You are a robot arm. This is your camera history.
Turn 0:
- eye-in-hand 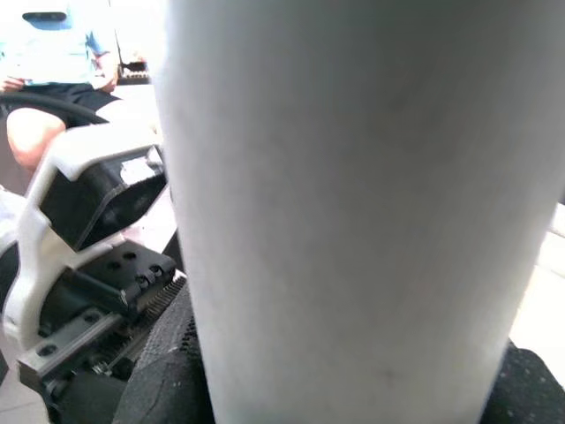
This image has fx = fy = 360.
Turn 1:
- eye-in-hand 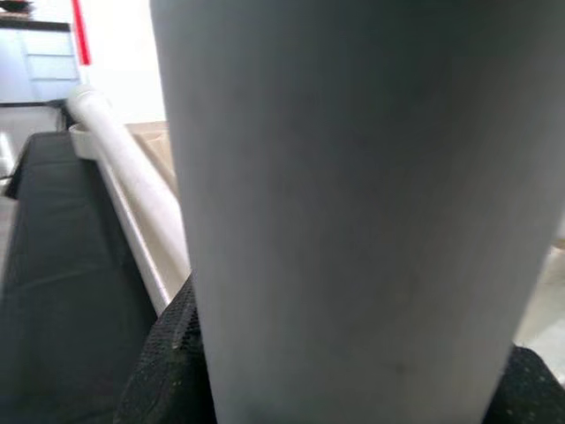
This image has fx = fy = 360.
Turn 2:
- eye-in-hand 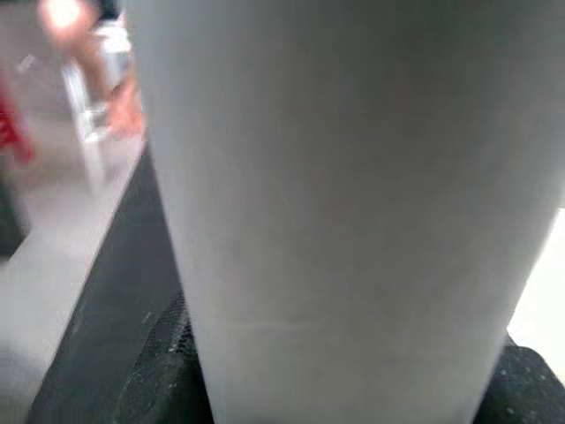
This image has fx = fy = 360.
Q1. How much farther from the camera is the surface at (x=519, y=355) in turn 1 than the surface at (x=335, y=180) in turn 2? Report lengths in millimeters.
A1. 20 mm

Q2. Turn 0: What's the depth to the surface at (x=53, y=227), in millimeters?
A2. 120 mm

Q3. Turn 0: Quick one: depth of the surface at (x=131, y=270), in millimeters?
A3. 146 mm

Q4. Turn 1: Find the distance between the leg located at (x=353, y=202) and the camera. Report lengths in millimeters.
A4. 49 mm

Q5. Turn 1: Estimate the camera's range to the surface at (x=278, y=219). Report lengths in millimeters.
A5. 52 mm

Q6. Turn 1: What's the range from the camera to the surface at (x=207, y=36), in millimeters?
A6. 48 mm

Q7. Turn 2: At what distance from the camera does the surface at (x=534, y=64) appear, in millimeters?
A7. 43 mm

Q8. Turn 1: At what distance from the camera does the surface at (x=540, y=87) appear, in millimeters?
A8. 46 mm

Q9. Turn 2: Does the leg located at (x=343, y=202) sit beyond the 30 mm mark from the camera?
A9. yes

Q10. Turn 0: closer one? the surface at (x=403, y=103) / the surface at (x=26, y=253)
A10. the surface at (x=403, y=103)

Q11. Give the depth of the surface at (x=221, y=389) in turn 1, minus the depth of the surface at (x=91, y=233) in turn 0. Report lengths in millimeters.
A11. -56 mm

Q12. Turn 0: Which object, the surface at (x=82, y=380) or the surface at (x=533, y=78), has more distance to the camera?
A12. the surface at (x=82, y=380)

